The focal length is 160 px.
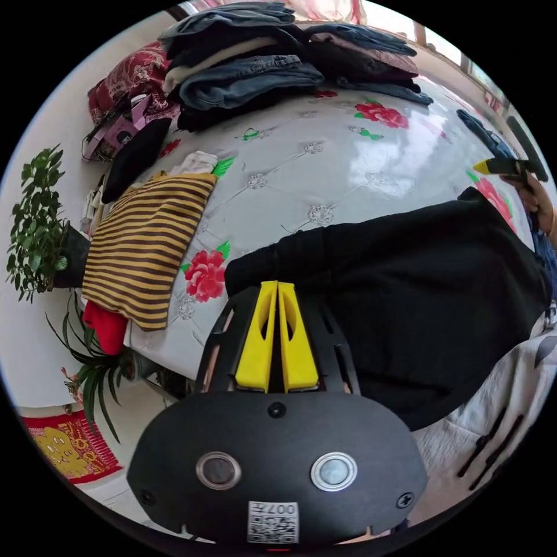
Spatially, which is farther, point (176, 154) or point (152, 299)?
point (176, 154)

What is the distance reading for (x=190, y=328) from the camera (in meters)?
0.232

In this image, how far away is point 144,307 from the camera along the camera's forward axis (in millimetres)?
194

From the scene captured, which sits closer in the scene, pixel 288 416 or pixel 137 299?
pixel 288 416

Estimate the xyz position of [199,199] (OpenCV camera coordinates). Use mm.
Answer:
(-143, -147, 244)

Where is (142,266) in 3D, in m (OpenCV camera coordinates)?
(-0.213, -0.027, 0.197)

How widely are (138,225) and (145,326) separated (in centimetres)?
18.0

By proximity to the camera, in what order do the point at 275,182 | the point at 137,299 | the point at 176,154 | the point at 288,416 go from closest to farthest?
the point at 288,416 → the point at 137,299 → the point at 275,182 → the point at 176,154

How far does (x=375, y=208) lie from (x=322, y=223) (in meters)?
0.091

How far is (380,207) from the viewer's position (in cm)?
20.9

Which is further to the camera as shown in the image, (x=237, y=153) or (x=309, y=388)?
(x=237, y=153)

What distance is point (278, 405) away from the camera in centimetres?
4.9

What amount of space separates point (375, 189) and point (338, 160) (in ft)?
0.280

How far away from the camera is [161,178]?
239mm

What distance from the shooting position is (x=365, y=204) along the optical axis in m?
0.215

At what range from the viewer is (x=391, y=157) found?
0.214 m

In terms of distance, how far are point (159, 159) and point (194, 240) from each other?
41.7 centimetres

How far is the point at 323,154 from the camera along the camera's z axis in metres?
0.239

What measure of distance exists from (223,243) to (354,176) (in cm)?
24.6

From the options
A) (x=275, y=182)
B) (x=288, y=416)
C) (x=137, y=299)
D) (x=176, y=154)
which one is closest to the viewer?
(x=288, y=416)

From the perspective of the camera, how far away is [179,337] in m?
0.234

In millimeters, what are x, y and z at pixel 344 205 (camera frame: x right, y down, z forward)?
(98, -119, 221)
